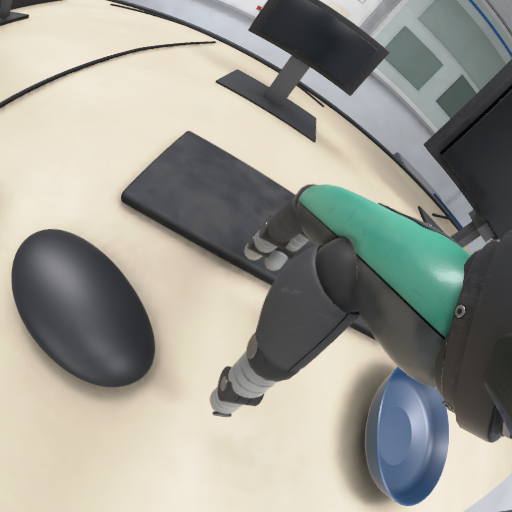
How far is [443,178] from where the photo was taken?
255.7cm

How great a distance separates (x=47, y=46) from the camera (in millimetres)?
351

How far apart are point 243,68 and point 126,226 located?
83.5 cm

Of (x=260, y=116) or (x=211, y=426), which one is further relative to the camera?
(x=260, y=116)

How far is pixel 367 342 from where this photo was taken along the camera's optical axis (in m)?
0.368

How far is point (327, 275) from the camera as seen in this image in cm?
9.4

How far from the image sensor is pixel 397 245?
0.076m

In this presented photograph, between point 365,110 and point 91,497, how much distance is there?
9.917ft

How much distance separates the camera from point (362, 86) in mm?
2102

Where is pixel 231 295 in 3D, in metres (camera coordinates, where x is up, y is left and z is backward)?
(-0.044, 0.027, -0.293)

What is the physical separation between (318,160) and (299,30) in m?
0.361

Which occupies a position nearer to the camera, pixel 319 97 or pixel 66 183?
pixel 66 183

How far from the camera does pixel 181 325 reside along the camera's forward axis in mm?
245

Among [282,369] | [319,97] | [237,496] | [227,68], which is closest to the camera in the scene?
[282,369]

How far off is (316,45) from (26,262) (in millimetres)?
739

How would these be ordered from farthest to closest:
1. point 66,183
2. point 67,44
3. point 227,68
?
point 227,68
point 67,44
point 66,183

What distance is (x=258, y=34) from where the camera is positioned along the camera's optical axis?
533 mm

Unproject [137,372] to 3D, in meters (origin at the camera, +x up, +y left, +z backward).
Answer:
(-0.094, 0.096, -0.185)

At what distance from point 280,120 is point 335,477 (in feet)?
2.471

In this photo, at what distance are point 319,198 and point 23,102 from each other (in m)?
0.482

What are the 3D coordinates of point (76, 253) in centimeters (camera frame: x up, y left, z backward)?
(0.2, 15.4, -19.1)

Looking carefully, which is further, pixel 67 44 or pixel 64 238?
pixel 67 44

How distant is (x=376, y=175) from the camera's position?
837 mm
